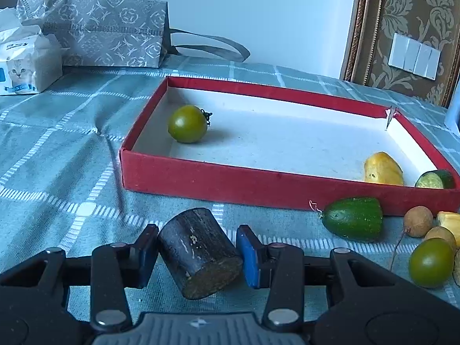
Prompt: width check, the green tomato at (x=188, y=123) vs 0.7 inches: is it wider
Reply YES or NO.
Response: YES.

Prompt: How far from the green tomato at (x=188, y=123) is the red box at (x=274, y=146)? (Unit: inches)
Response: 3.6

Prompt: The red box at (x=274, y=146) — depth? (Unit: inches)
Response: 11.4

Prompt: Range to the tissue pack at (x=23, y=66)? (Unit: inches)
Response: 13.4

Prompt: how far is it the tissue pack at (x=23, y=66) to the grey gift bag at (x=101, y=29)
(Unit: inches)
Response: 6.4

